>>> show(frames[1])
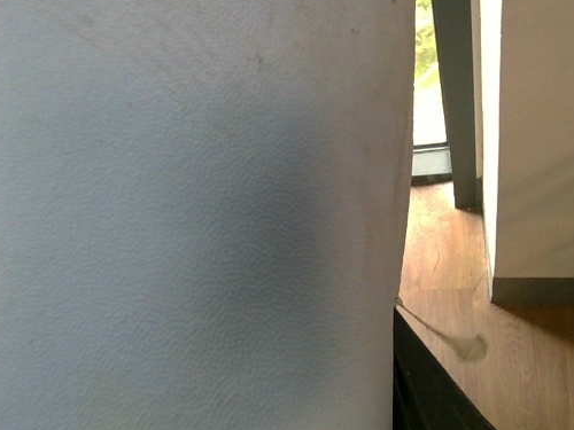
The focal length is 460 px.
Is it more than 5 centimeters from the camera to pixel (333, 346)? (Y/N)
Y
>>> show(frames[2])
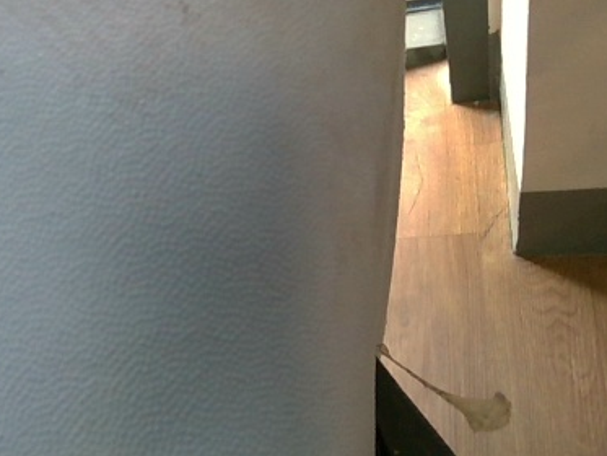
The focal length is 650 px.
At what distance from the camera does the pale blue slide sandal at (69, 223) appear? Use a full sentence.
The range from the camera to the pale blue slide sandal at (69, 223) is 5.9 centimeters.
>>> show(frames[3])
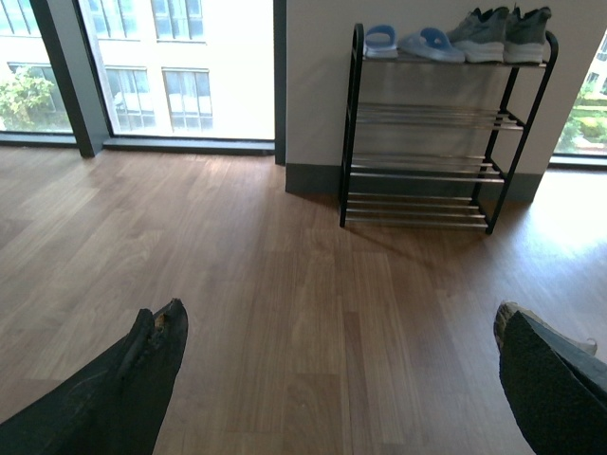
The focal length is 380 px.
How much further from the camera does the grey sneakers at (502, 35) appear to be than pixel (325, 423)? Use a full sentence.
The depth gap between pixel (325, 423) and the farther grey sneakers at (502, 35) is 23.6 centimeters.
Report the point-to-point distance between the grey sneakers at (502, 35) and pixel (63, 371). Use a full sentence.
The estimated distance from pixel (63, 371) to the grey sneakers at (502, 35) is 116.2 centimeters.
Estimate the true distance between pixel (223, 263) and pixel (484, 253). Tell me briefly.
As the crow flies, pixel (223, 263) to pixel (484, 253) is 69.9 centimeters.
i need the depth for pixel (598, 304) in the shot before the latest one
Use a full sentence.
The distance from the camera to pixel (598, 304) in the shot before the latest one comes out to 67.2 centimeters.
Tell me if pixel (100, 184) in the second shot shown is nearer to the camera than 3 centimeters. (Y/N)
N
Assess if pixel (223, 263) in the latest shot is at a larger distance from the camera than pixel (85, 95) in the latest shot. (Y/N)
N
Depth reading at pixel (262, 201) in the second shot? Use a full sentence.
The estimated depth of pixel (262, 201) in the second shot from the camera is 6.2 centimeters.
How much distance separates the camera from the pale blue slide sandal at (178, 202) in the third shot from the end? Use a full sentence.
The picture puts the pale blue slide sandal at (178, 202) in the third shot from the end at a depth of 6.2 centimeters.
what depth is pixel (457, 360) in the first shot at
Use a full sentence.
The picture puts pixel (457, 360) in the first shot at a depth of 71.3 centimeters.
